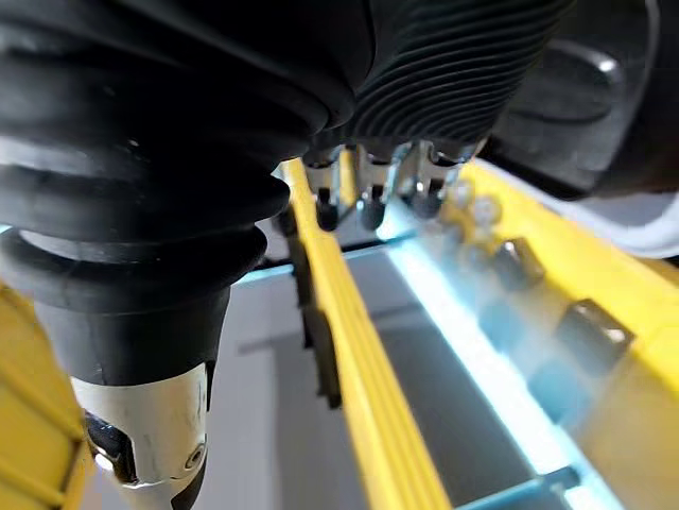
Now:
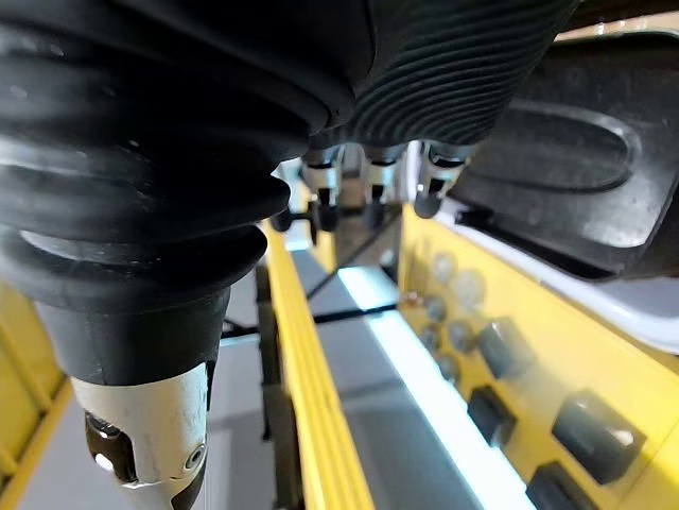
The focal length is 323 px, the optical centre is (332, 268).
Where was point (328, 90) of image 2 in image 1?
on the gripper
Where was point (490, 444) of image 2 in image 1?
[498, 350]
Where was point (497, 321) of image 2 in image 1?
[511, 241]
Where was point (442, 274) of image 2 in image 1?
[461, 200]
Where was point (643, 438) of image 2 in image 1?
[633, 336]
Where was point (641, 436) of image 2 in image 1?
[632, 335]
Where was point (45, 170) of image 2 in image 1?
on the gripper
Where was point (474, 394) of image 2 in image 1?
[486, 310]
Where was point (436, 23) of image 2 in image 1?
on the gripper
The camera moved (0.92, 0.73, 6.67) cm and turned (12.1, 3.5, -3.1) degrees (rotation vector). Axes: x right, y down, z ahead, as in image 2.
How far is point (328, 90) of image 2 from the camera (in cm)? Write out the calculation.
Same point in image 1: it moves with the camera, so can't triangulate
Estimated depth ~ 6.3 cm
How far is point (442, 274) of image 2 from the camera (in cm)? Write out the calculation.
Same point in image 1: (461, 200)
Lens distortion: small
Corrected for the turn = (461, 200) rotated by (-12.1, -3.5, 3.1) degrees = (438, 276)
Parallax in x = 438 - 442 = -4 px, too small to triangulate
Estimated depth ~ 91.8 cm
